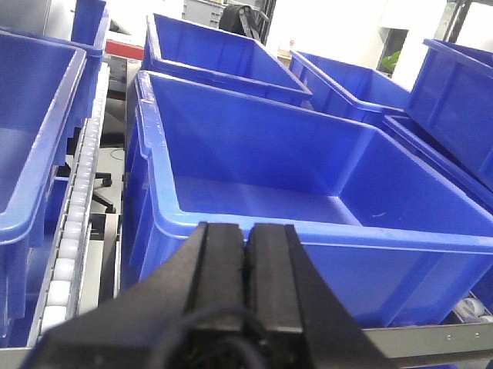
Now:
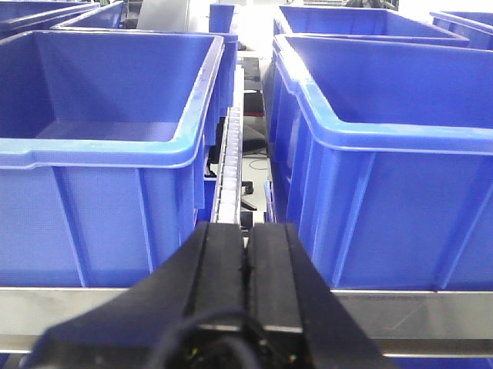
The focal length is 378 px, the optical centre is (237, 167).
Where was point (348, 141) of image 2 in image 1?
[184, 232]
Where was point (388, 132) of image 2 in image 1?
hidden
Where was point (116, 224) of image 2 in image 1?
out of view
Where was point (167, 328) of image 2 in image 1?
on the gripper
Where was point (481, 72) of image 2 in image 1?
[312, 136]
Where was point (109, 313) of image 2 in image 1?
on the gripper
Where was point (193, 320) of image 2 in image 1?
on the gripper
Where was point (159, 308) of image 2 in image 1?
on the gripper
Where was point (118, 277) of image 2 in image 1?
out of view
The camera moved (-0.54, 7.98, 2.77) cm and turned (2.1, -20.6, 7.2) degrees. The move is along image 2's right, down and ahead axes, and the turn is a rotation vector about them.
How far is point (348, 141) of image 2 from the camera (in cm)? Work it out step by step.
Same point in image 1: (184, 232)
Lens distortion: small
With the camera's turn undone = (184, 232) rotated by (-2.1, 20.6, -7.2) degrees = (331, 245)
Disparity in y = 245 - 141 = 104 px
Pixels from centre = 245 - 167 = 78 px
Depth = (focal length · move down - pixels from centre · move ahead) / disparity = (378 · 7.98 - 78 · 2.77) / 104 = (3016.44 - 216.06) / 104 = 2800.38 / 104 = 26.9 cm
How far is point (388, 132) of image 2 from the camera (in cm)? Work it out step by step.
Same point in image 1: hidden, so can't triangulate
Depth by eye ≈ 27.0 cm
